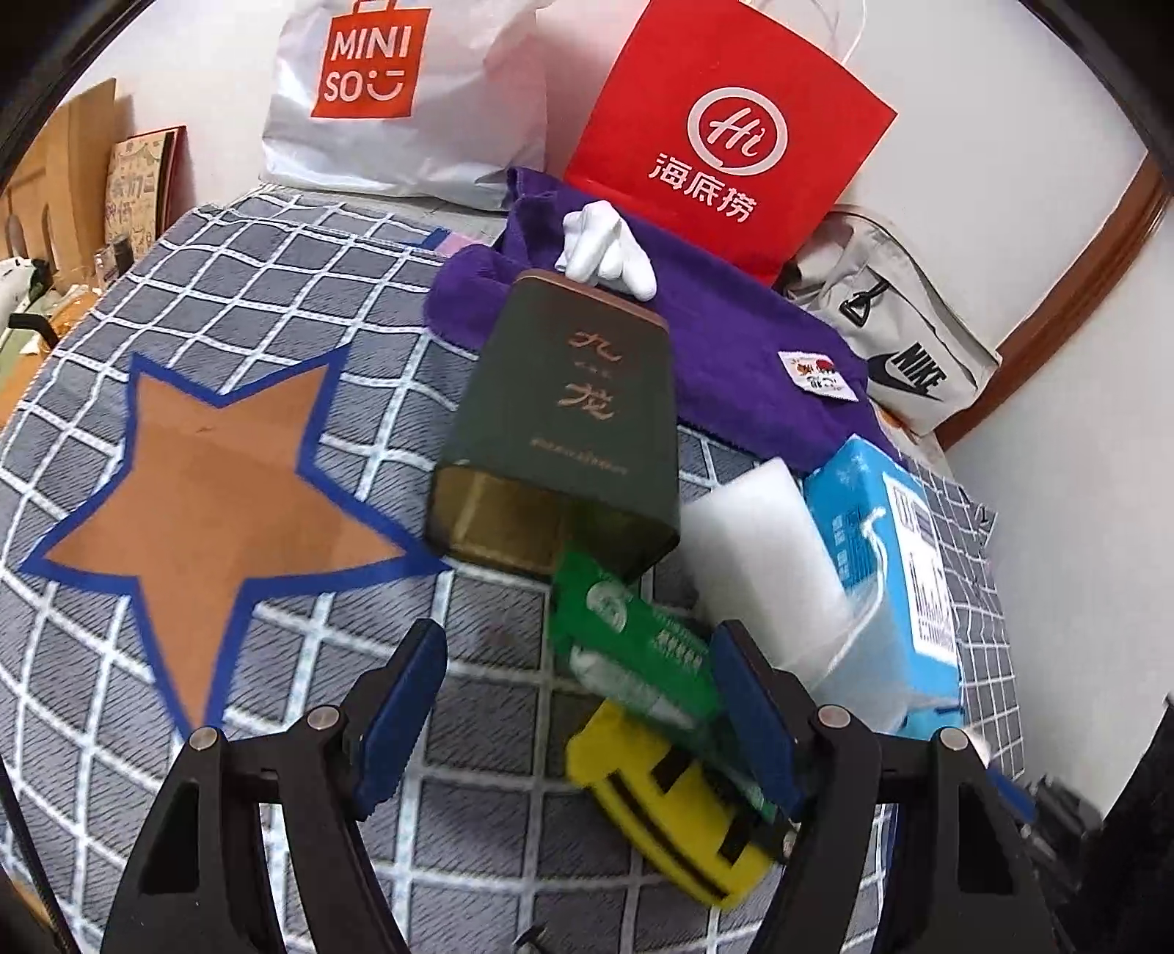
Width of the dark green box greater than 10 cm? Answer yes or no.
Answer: No.
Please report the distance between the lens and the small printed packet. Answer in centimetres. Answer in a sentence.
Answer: Judging by eye, the small printed packet is 35.7 cm from the camera.
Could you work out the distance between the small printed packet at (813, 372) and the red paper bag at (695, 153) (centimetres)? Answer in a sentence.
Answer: The distance from the small printed packet at (813, 372) to the red paper bag at (695, 153) is 22.2 cm.
